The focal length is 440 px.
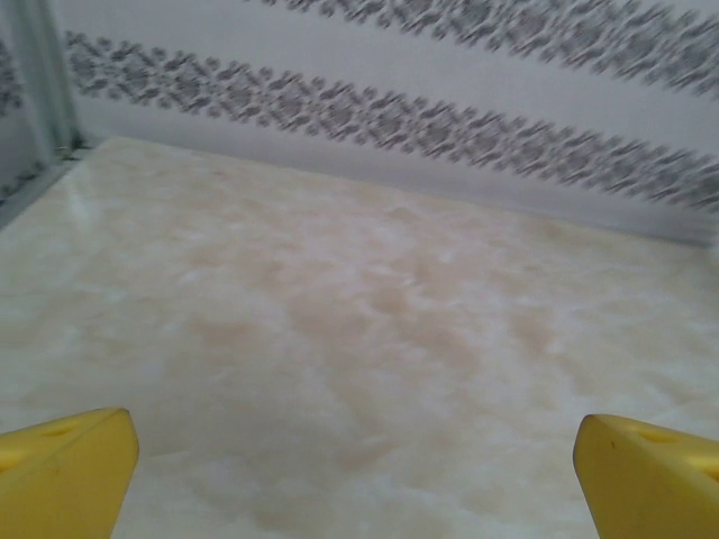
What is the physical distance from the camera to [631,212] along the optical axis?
1.913ft

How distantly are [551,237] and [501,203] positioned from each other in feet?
0.26

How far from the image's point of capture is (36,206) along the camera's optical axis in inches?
16.43

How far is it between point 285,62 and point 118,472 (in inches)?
19.11

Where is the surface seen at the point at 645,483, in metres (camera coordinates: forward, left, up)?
(0.074, -0.049, -0.035)

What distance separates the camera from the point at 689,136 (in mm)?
516

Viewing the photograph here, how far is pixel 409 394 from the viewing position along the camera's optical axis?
13.06 inches

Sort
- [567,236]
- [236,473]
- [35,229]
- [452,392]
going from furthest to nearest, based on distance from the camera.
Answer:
[567,236]
[35,229]
[452,392]
[236,473]

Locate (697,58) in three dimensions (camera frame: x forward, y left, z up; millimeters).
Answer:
(463, -365, 227)

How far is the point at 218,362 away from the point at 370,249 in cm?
19.5

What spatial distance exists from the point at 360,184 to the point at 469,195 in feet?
0.47

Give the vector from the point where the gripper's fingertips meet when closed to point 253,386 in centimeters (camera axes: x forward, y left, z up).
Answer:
(22.1, 7.1, -4.7)

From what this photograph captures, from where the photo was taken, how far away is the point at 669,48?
1.504ft

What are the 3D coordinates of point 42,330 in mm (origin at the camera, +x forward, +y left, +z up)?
(319, 226, -42)

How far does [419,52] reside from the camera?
47.4cm

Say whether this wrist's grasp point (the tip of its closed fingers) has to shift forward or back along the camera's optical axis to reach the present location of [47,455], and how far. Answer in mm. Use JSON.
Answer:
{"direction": "back", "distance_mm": 23}

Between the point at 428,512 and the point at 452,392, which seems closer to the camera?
the point at 428,512

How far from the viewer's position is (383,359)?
35.2 centimetres

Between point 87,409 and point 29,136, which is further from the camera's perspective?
point 29,136

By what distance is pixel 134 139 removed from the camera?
1.754ft

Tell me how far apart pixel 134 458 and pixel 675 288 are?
0.57 meters

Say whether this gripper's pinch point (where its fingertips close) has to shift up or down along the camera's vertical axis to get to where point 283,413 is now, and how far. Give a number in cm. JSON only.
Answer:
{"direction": "down", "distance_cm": 6.2}

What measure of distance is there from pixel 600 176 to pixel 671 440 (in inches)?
22.23

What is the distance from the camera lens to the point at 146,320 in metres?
0.34

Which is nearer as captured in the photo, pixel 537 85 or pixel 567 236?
pixel 537 85

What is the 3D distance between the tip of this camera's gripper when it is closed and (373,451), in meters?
0.22

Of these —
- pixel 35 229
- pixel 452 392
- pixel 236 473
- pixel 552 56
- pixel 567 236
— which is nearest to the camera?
pixel 236 473
